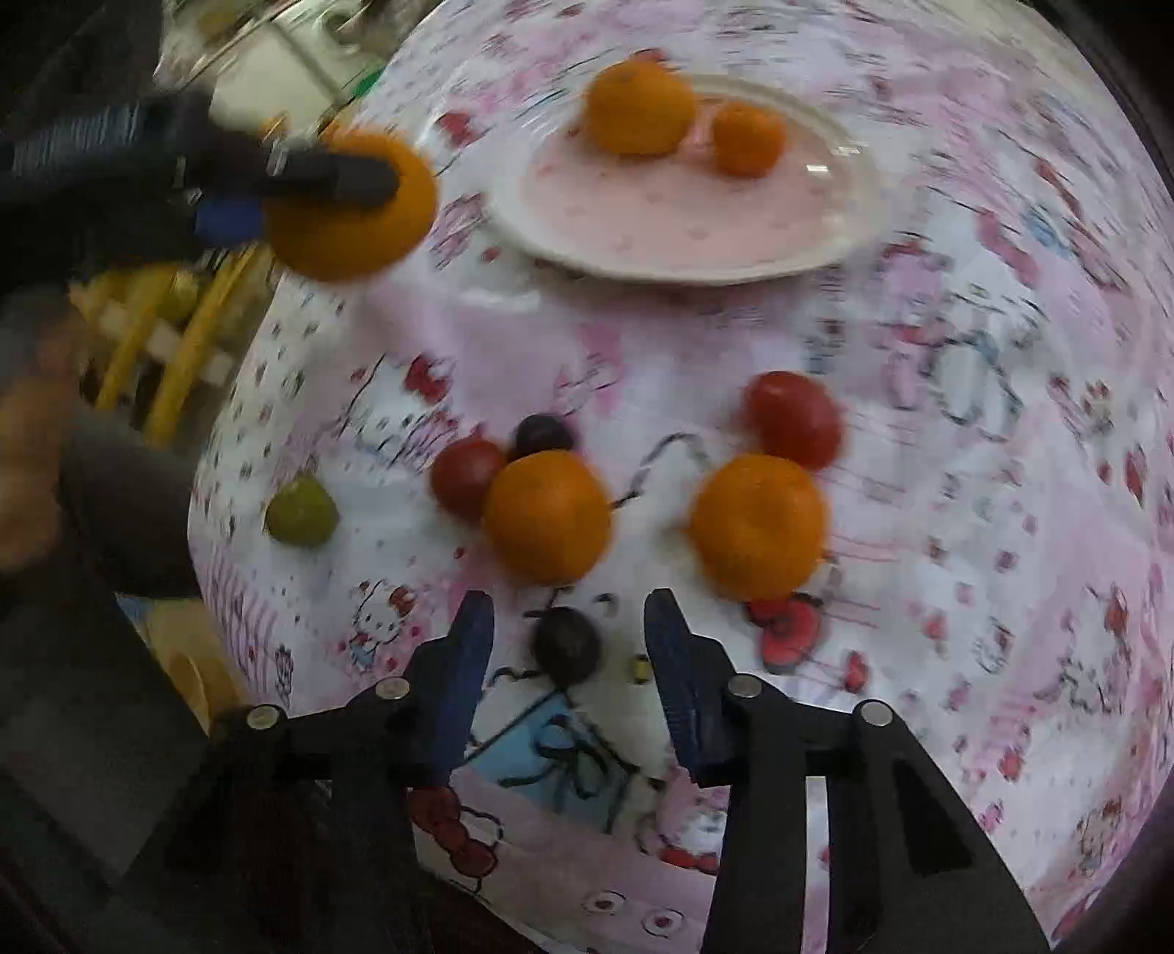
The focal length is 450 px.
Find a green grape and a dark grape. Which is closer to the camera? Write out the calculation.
Green grape: at (300, 510), depth ≈ 15.9 cm
Dark grape: at (566, 647), depth ≈ 13.1 cm
Comparison: 13.1 < 15.9
Closer to the camera: dark grape
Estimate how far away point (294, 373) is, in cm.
20.0
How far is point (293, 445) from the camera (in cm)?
19.2
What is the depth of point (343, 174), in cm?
8.9
